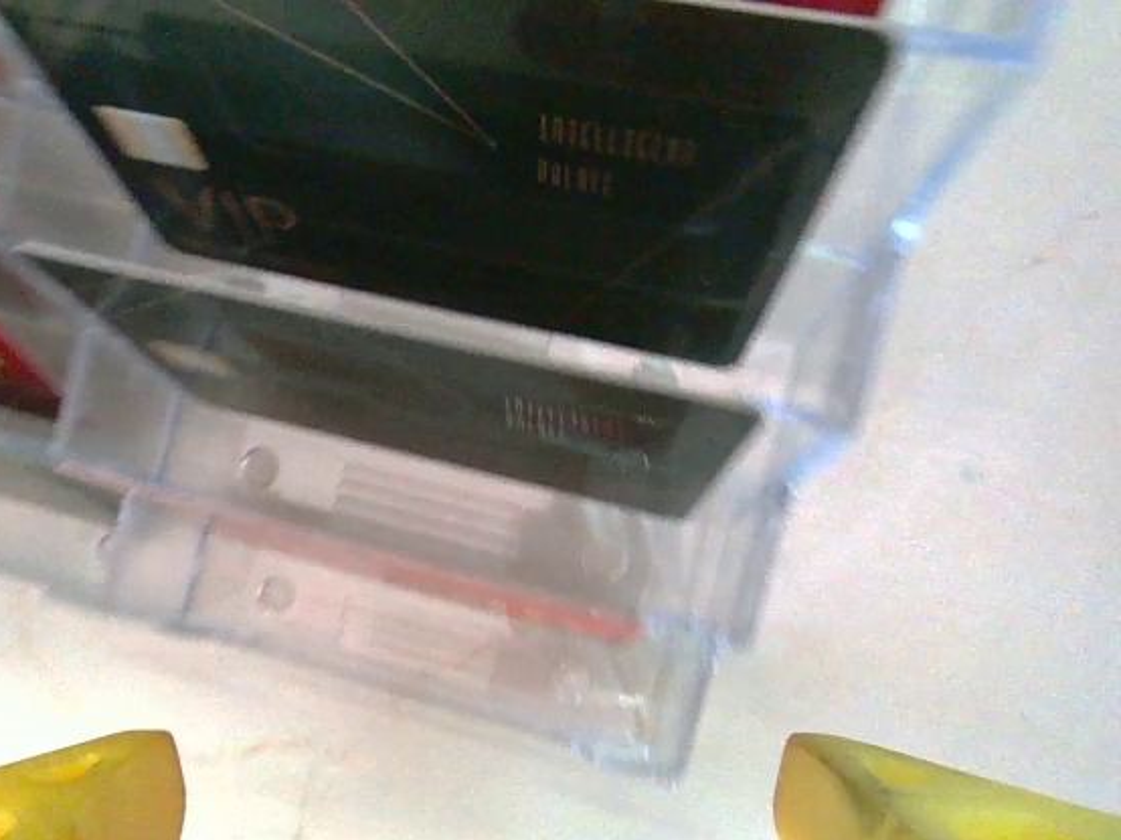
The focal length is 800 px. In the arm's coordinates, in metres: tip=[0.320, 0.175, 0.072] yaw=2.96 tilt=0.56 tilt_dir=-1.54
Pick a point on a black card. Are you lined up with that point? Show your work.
Black card: pixel (474, 142)
Spot straight below the gripper: (519, 685)
Gap right in the image ≈ 0.001 m
Gap up in the image ≈ 0.067 m
Image right, in the arm's axes = (cos(yaw), sin(yaw)) = (cos(2.96), sin(2.96)) = (-0.984, 0.181)
Image up, in the arm's axes = (-sin(yaw), cos(yaw)) = (-0.181, -0.984)
Move = gap right · image right + gap up · image up = 0.001 · (-0.984, 0.181) + 0.067 · (-0.181, -0.984) = (-0.013, -0.066) m
Goal = tip + move = (0.320, 0.175) + (-0.013, -0.066) = (0.307, 0.109) m
Length of the move = √((-0.013)² + (-0.066)²) = 0.067 m
Lined up (within 0.02 m)? 0.067 ≥ 0.02, so no
